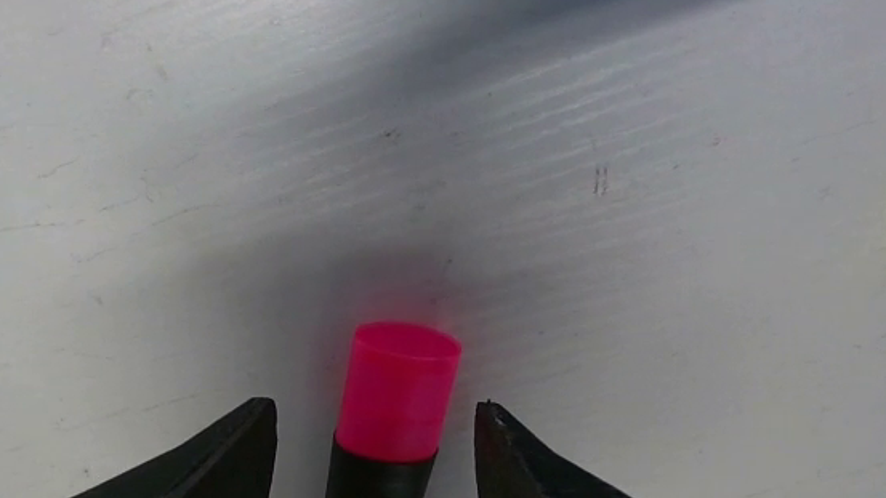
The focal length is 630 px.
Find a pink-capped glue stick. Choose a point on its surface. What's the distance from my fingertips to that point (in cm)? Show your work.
Where the fingertips would meet: at (372, 414), depth ≈ 14.9 cm
Pink-capped glue stick: at (401, 373), depth ≈ 14.8 cm
Forward = object depth - fingertip depth = 14.8 - 14.9 = -0.1 cm
Right of the fingertips ≈ 0.7 cm
Down from the fingertips ≈ -1.0 cm
Total distance = sqrt(forward^2 + right^2 + down^2) = sqrt((-0.1)^2 + 0.7^2 + (-1.0)^2) = 1.2 cm
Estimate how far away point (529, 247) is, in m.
0.149
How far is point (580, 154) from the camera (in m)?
0.138
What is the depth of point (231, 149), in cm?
13.7
